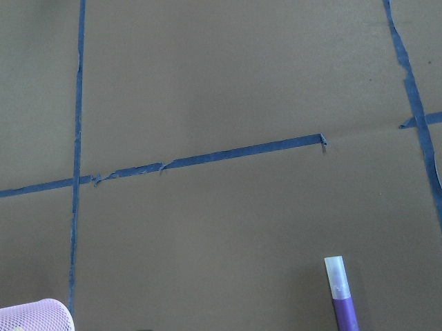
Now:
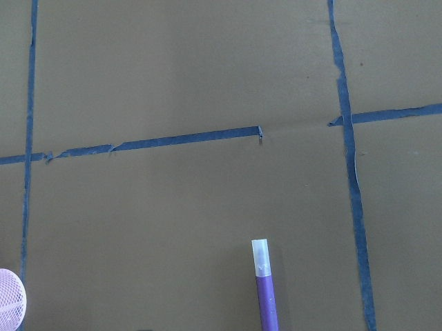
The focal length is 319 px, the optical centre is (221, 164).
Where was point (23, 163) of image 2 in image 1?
[71, 187]
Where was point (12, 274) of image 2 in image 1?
[59, 305]
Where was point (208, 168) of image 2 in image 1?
[268, 181]
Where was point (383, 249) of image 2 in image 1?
out of view
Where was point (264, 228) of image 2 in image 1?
[337, 243]
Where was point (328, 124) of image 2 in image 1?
[399, 127]
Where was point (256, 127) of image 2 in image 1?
[318, 135]
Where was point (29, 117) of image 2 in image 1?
[77, 140]
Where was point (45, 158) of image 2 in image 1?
[94, 180]
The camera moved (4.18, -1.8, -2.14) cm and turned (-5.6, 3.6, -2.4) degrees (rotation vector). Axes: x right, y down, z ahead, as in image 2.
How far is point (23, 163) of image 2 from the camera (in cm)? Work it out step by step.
In image 1: (71, 187)
Lens distortion: small
Without the rotation = (71, 187) rotated by (5.6, -3.6, 2.4) degrees = (46, 149)
Shift in x = 46 − 23 = 23 px
Pixels from centre = 46 − 221 = -175 px
Depth = (focal length × move right − pixels from centre × move ahead) ÷ shift = (319 × 4.18 − (-175) × (-2.14)) ÷ 23 = (1333.42 − 374.5) ÷ 23 = 958.92 ÷ 23 = 41.7 cm
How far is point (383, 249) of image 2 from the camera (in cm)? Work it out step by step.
In image 1: out of view, so can't triangulate
Estimated depth ≈ 30.4 cm
